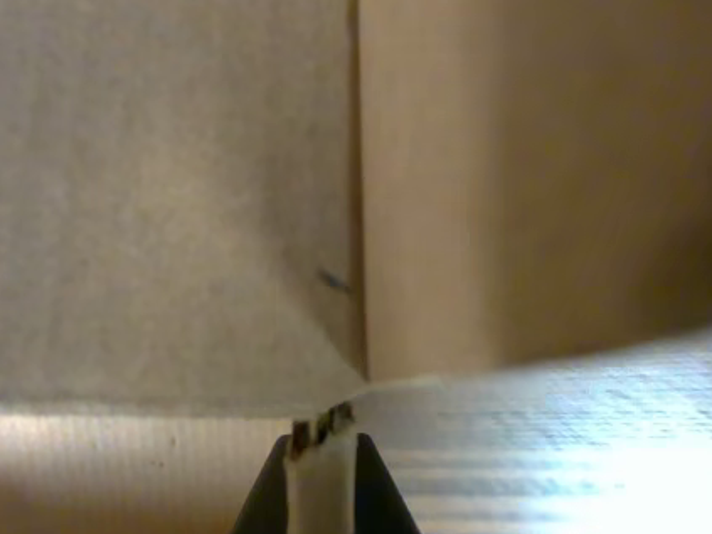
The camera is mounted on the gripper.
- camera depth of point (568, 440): 20.4 cm.
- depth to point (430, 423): 19.9 cm.
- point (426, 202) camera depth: 19.1 cm.
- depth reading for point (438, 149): 19.0 cm.
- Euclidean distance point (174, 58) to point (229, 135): 3.1 cm.
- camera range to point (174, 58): 17.5 cm.
